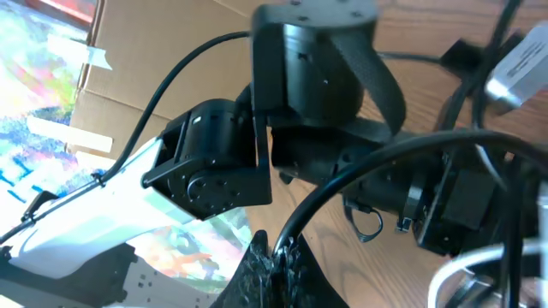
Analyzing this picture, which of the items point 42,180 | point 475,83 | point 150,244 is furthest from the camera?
point 150,244

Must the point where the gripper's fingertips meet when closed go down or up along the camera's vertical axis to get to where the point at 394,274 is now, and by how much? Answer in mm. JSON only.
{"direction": "down", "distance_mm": 127}

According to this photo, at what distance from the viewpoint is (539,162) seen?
0.417ft

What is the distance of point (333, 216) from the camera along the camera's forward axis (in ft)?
1.722

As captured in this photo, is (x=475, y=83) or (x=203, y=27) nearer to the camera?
(x=475, y=83)

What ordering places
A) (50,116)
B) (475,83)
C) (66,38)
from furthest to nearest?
(50,116) → (66,38) → (475,83)

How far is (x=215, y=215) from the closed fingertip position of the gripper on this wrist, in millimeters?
101

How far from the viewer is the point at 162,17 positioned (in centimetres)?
79.6

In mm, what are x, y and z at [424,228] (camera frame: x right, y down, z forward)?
(88, 43, 159)

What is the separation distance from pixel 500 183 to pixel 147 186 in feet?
0.648

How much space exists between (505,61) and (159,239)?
3.773 feet

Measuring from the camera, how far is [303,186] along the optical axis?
2.176 ft

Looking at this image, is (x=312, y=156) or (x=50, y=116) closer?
(x=312, y=156)

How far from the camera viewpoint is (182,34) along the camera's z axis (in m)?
0.821

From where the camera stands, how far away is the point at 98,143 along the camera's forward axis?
2.975 ft

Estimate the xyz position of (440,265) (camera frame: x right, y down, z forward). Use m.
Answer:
(0.195, 0.131, 0.318)

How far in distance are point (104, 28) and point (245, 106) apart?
31.56 inches

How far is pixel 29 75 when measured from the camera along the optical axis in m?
0.811

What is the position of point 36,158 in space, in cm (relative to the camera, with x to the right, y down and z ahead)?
(-76.5, 2.0, 89.6)

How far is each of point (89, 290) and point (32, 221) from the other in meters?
0.095

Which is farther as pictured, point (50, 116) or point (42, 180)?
point (42, 180)

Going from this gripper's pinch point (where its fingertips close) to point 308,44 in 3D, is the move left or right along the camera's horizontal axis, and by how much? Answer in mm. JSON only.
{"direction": "right", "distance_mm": 18}

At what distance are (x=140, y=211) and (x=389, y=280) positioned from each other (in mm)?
334

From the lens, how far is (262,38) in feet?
0.446

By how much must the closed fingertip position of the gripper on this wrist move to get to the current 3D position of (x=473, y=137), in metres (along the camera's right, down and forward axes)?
(0.084, -0.041, 0.019)

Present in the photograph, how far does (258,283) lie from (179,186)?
12.8cm

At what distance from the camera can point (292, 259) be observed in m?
0.070
